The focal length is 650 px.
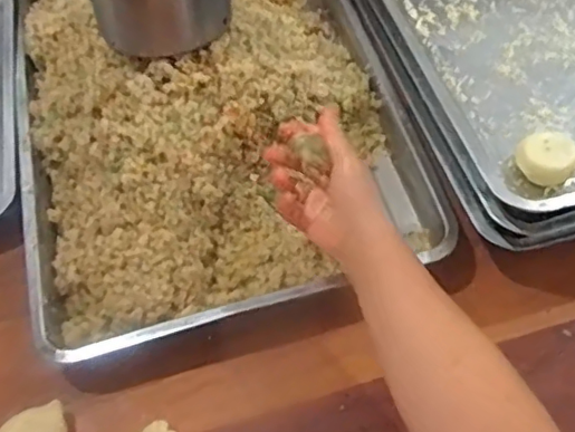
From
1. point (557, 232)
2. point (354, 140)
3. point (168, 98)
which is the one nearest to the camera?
point (557, 232)

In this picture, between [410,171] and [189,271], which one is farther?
[410,171]

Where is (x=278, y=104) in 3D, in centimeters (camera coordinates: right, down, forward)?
(-0.9, -11.0, 63.9)

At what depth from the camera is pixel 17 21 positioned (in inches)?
31.17

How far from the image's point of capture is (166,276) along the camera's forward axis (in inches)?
22.78

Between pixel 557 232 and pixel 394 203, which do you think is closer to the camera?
pixel 557 232

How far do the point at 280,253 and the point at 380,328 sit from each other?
15.7 centimetres

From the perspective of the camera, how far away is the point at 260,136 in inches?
25.27

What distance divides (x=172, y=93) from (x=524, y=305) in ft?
1.285

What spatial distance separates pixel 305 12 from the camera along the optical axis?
2.703 feet

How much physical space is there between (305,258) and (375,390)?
0.137 meters

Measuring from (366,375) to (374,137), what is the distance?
26.2 cm

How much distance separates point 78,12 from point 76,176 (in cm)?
20.5

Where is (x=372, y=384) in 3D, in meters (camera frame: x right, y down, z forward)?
(0.075, 0.149, 0.565)

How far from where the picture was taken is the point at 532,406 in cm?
40.5

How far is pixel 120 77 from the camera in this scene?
2.146 ft

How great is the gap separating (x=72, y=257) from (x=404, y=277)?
316mm

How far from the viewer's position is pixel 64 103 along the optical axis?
68.8 cm

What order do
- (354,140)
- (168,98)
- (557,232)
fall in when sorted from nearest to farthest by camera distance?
(557,232) < (168,98) < (354,140)

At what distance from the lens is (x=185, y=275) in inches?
22.76

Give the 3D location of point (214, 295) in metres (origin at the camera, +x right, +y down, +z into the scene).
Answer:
(-0.066, 0.072, 0.592)

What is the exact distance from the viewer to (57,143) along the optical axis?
0.686 meters

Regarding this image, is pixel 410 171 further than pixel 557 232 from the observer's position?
Yes
